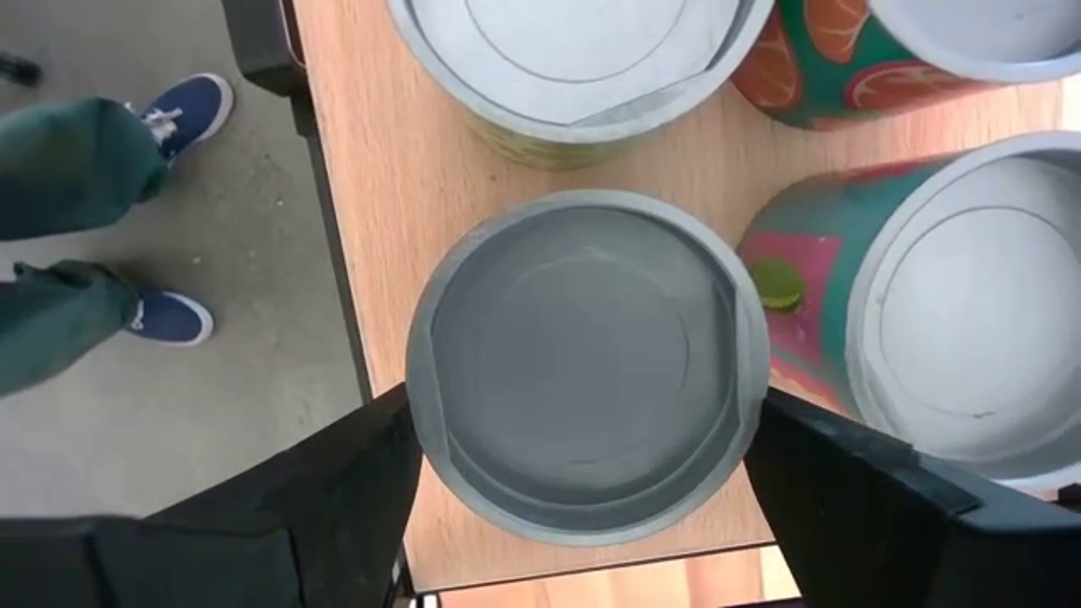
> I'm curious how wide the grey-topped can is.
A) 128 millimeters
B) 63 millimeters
B
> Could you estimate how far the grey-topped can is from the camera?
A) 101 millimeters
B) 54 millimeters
A
